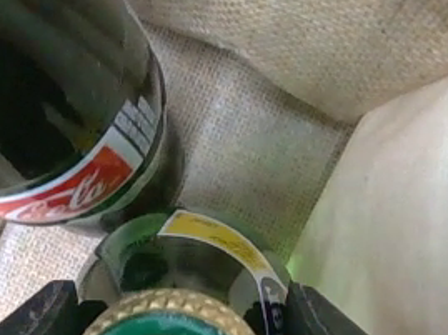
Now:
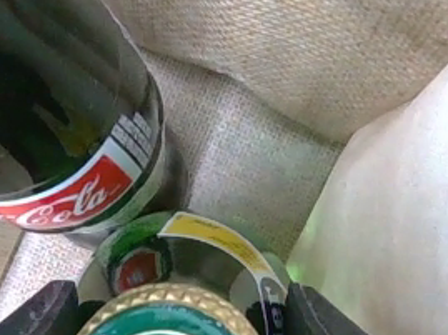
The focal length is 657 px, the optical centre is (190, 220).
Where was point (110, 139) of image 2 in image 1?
[113, 128]
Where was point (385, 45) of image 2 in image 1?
[410, 24]
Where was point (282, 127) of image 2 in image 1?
[283, 104]
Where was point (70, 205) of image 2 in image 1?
[66, 200]
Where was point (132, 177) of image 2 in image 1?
[133, 166]
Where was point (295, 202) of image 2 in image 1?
[296, 184]
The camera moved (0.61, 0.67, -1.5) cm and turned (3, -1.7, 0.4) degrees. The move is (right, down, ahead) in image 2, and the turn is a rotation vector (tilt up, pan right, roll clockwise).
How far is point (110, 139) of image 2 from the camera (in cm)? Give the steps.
In image 1: (113, 128)
Lens distortion: small
With the camera's turn undone = (113, 128) rotated by (-3, 1.7, -0.4) degrees = (133, 164)
Disparity in y = 164 - 139 = 25 px
Pixels from centre = 164 - 220 = -56 px
Depth = (focal length × move down - pixels from centre × move ahead) / disparity = (657 × 0.67 - (-56) × (-1.5)) / 25 = (440.19 - 84) / 25 = 356.19 / 25 = 14.2 cm
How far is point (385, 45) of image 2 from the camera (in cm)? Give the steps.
In image 1: (410, 24)
Lens distortion: small
With the camera's turn undone = (410, 24) rotated by (-3, 1.7, -0.4) degrees = (427, 58)
Disparity in x = 427 - 385 = 42 px
Pixels from centre = 427 - 190 = 237 px
Depth = (focal length × move right - pixels from centre × move ahead) / disparity = (657 × 0.61 - 237 × (-1.5)) / 42 = (400.77 - (-355.5)) / 42 = 756.27 / 42 = 18.0 cm
